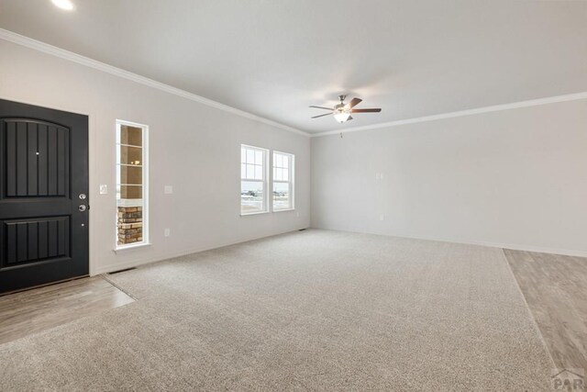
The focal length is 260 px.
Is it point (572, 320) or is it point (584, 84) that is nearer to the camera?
point (572, 320)

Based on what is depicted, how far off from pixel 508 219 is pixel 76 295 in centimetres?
715

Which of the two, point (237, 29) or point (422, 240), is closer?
point (237, 29)

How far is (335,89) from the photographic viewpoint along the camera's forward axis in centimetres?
438

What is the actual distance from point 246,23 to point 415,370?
332 centimetres

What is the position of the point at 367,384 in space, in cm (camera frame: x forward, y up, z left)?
(161, -115, -45)

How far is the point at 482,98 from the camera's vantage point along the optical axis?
4.86 m

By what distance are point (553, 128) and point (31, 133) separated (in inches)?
318

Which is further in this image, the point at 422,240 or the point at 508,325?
the point at 422,240

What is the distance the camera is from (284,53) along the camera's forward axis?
326 cm

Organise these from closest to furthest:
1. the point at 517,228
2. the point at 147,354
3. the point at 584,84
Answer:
1. the point at 147,354
2. the point at 584,84
3. the point at 517,228

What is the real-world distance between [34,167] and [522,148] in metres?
7.79

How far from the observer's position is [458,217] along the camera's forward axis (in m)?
5.76

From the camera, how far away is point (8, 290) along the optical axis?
2.91 metres

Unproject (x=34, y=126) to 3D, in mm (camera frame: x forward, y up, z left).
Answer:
(3055, 810, 3012)

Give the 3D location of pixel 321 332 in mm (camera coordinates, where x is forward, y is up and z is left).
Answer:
(2186, -1137, -233)

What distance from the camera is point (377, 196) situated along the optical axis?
268 inches

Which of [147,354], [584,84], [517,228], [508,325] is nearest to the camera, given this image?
[147,354]

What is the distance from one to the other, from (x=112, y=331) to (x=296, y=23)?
330 cm

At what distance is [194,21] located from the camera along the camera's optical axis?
2660 millimetres

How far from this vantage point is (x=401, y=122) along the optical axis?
21.0 feet

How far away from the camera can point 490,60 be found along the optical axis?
3.41 m

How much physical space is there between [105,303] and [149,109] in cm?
286
